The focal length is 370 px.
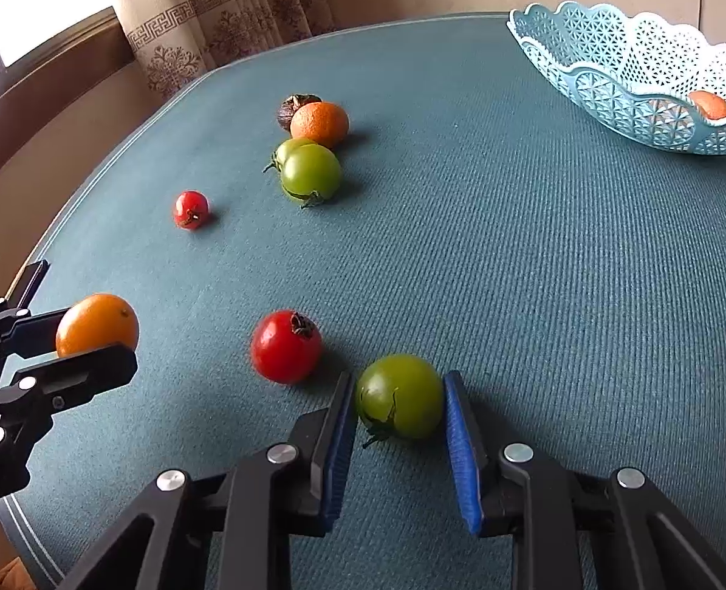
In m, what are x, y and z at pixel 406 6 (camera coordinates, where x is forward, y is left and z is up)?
(1.125, -0.137, 1.112)

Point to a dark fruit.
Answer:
(293, 107)

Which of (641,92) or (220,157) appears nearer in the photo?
(641,92)

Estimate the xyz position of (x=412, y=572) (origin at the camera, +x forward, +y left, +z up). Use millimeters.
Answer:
(94, -13, -88)

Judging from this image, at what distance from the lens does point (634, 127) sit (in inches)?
5.65

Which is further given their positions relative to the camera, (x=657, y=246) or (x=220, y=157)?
(x=220, y=157)

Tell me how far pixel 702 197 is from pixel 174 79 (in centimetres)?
89.3

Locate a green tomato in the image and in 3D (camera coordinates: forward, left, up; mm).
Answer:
(399, 395), at (108, -10, -30)

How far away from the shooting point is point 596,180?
161mm

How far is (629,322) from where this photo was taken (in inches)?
4.58

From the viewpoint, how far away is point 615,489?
0.057 metres

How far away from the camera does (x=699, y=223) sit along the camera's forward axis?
0.126 m

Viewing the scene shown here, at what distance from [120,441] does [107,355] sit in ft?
0.241

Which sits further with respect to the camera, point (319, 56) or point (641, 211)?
point (319, 56)

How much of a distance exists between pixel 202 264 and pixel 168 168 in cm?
18.6

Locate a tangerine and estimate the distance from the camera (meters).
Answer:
(320,122), 0.225 meters

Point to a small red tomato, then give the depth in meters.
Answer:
(189, 209), 0.228 meters

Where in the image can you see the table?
(586, 282)

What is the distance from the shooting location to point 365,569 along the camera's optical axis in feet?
0.323

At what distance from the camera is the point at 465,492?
7.5 cm

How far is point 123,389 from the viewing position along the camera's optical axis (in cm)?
17.7

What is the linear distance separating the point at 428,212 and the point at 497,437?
0.125 metres

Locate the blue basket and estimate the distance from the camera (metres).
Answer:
(616, 87), 0.121 metres
